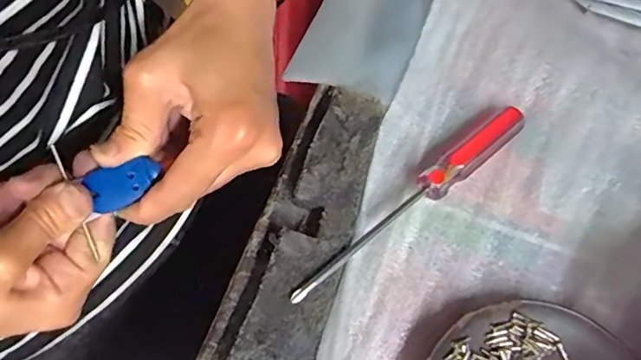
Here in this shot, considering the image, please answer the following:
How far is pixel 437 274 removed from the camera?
0.28 metres

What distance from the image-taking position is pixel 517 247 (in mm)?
291

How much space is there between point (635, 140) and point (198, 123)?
0.831ft

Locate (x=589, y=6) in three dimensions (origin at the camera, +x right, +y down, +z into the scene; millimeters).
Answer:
(194, -125, 368)

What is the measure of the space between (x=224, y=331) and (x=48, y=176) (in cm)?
11.6

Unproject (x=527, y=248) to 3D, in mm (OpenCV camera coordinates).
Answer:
(118, 39, 291)

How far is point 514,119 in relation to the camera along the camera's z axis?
1.016 feet

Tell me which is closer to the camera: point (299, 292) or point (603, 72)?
point (299, 292)

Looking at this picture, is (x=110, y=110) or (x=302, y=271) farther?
(x=110, y=110)

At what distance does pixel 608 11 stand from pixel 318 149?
244 millimetres

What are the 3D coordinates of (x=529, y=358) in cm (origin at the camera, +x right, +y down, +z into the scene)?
(10.4, 8.9, 25.3)

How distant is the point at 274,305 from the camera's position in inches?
9.93

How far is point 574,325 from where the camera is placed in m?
0.26

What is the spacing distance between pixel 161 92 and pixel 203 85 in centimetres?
2.1

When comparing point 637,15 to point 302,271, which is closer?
point 302,271

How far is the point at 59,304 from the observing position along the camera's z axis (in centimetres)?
23.9

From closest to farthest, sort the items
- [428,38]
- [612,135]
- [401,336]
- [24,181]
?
[24,181] < [401,336] < [612,135] < [428,38]

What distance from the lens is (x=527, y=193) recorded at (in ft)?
1.00

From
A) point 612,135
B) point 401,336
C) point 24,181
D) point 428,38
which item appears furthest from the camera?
point 428,38

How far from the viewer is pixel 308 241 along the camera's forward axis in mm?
268

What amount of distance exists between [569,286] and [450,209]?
0.07 metres

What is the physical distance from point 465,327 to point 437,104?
0.465 ft

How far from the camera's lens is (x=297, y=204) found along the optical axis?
0.29m
